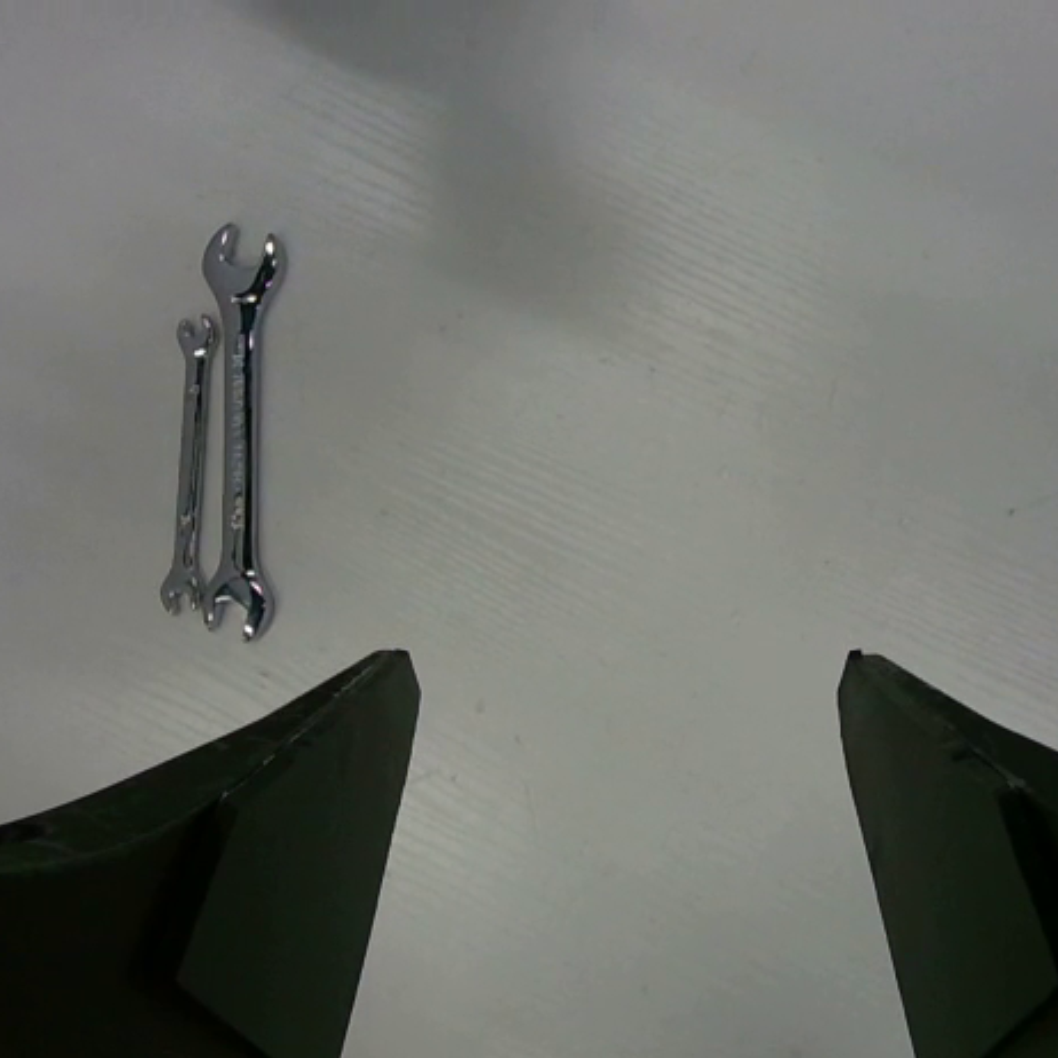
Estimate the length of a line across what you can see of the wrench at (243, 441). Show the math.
Real size ≈ 13.4 cm
Endpoints: (243, 266), (243, 637)
Apparent size = 637 - 266 = 371 px
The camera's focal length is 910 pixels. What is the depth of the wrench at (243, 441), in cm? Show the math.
Depth = focal length × real size / apparent size = 910 × 13.4 / 371 = 32.9 cm
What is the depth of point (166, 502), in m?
0.33
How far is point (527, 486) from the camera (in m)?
0.32
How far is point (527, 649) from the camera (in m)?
0.31
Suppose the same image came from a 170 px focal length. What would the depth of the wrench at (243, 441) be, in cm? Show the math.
Depth = focal length × real size / apparent size = 170 × 13.4 / 371 = 6.1 cm
